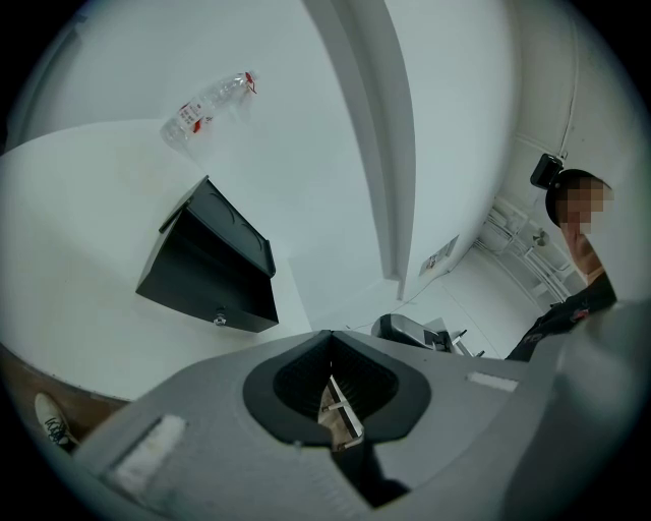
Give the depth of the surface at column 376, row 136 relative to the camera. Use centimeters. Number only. 52.6
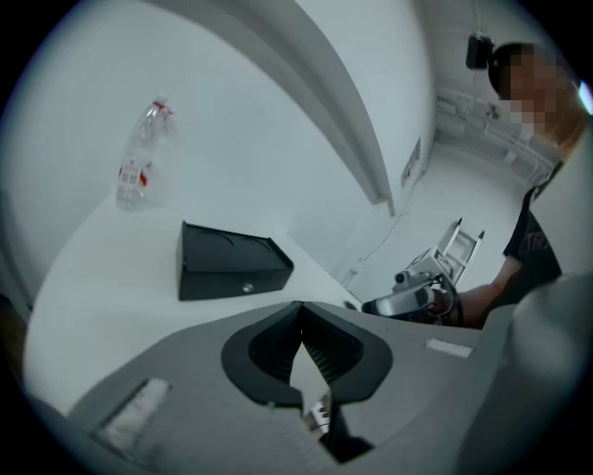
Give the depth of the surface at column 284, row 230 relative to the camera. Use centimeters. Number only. 78.5
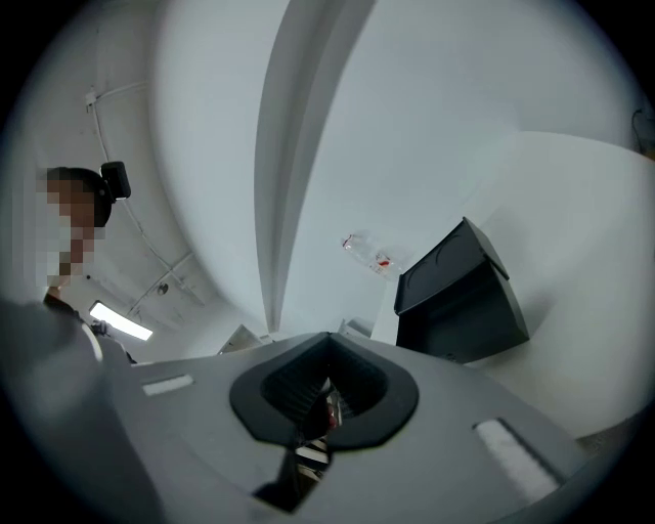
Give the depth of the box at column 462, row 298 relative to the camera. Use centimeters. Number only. 23.9
